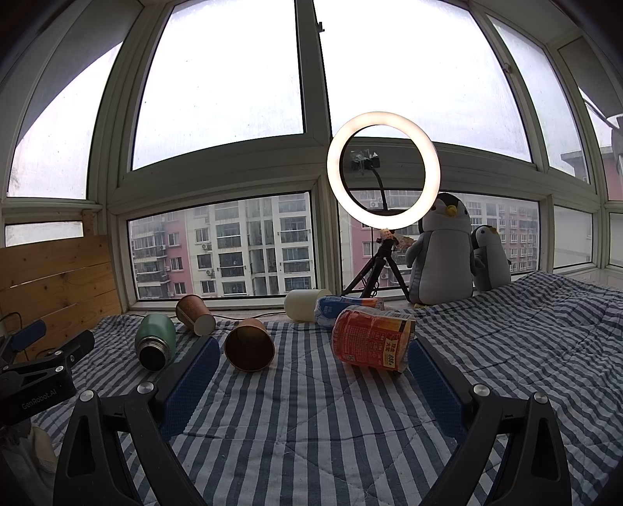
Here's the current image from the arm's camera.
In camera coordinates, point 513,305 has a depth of 42 cm.
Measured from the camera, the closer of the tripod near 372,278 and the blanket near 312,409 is the blanket.
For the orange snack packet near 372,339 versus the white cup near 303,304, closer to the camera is the orange snack packet.
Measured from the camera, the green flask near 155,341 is 30 cm away.
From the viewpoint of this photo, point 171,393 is 6 cm away.
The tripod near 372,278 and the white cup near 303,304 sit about 17 cm from each other.
